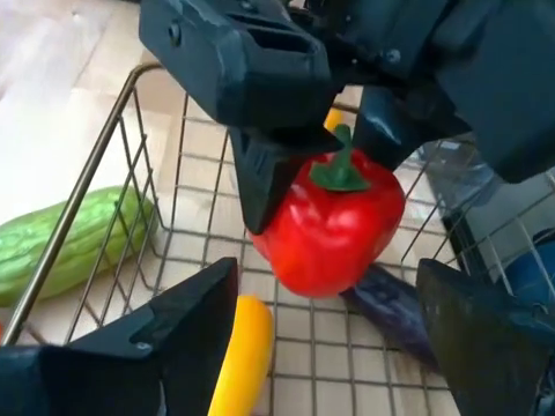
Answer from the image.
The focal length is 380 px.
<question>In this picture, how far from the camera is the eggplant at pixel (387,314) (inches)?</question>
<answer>Depth: 10.5in.</answer>
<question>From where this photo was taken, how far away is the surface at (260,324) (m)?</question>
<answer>Maybe 0.188m.</answer>
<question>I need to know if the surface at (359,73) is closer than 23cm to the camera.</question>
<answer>yes</answer>
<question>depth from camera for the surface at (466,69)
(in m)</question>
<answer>Looks like 0.119m.</answer>
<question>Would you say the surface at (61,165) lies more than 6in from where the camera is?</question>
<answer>yes</answer>
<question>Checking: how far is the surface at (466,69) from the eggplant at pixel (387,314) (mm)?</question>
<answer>Straight line: 194mm.</answer>
